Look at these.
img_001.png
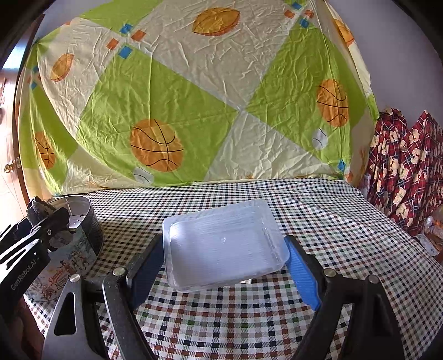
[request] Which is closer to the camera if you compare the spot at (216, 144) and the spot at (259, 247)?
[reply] spot at (259, 247)
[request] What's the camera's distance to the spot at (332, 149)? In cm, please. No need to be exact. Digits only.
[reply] 46
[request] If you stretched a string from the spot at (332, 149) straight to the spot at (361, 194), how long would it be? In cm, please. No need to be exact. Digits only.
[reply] 17
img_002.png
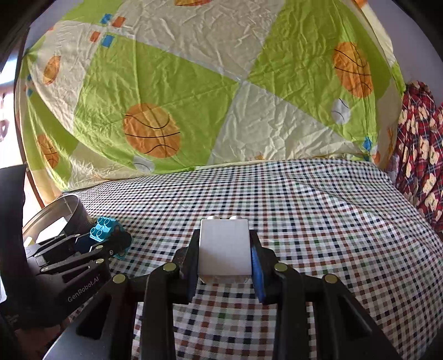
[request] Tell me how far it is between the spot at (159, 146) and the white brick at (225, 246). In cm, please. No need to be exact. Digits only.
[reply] 38
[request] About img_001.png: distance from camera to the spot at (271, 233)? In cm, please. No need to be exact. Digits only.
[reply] 11
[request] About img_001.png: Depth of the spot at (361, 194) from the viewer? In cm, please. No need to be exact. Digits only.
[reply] 39
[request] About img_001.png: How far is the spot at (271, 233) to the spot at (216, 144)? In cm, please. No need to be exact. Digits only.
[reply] 38
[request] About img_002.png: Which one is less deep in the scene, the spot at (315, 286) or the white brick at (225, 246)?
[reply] spot at (315, 286)
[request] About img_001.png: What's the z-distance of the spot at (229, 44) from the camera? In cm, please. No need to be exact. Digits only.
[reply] 34
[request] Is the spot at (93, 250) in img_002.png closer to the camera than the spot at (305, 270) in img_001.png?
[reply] no
